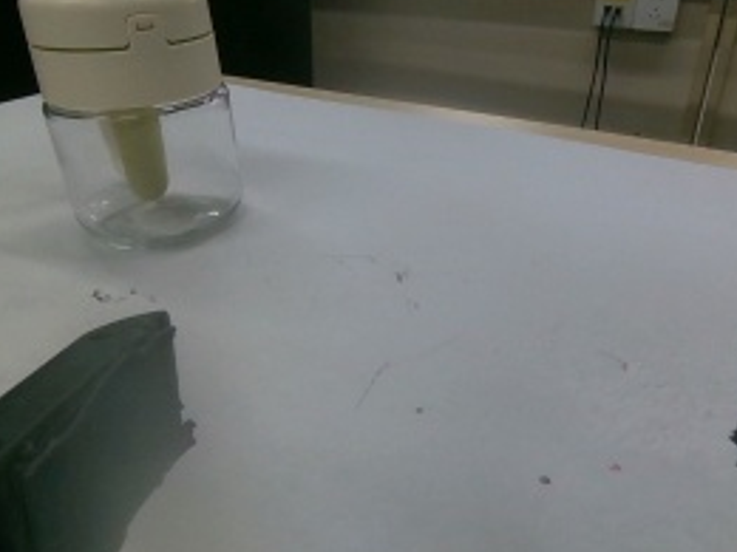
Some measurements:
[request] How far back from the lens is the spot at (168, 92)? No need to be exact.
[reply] 28 cm
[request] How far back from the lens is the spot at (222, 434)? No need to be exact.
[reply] 20 cm
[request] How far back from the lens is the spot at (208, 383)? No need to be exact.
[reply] 22 cm
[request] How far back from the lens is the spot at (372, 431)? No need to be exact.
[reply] 20 cm
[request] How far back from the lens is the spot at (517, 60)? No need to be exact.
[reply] 150 cm
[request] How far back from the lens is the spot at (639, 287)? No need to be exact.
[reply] 26 cm
